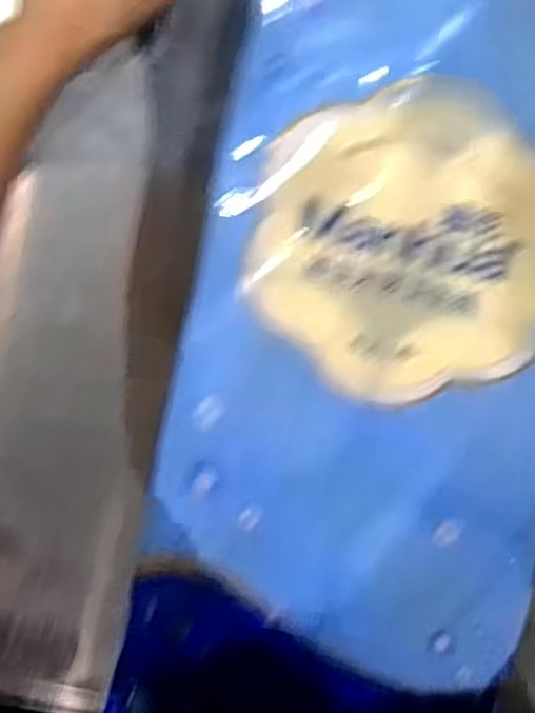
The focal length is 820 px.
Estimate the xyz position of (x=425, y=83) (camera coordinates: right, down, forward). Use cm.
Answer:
(7.9, -13.5, 38.6)

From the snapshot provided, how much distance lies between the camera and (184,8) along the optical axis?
0.487 meters

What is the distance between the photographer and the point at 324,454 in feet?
1.457

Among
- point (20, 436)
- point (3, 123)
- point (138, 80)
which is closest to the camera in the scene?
point (3, 123)

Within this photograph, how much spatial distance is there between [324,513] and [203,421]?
80mm

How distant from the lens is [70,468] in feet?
1.950

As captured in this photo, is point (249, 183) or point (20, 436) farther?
point (20, 436)

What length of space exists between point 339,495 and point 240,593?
0.261 feet

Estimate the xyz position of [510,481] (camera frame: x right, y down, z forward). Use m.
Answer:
(0.123, 0.061, 0.425)

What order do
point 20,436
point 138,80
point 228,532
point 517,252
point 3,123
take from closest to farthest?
point 3,123 → point 517,252 → point 228,532 → point 138,80 → point 20,436

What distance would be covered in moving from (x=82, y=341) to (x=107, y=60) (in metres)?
0.190

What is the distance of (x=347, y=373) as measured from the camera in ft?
1.412

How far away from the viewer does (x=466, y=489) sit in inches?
17.04

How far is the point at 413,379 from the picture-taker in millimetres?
427

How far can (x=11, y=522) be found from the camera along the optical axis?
606 millimetres

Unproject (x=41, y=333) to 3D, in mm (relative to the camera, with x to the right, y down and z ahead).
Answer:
(-151, -18, 564)

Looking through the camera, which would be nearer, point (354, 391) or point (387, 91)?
point (387, 91)

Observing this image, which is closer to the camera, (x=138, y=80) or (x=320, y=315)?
(x=320, y=315)

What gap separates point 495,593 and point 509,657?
3.5 centimetres

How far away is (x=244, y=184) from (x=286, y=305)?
66 mm

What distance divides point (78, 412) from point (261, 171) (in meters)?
0.254

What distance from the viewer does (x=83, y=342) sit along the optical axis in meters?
0.572

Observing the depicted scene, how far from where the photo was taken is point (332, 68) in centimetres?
39.0
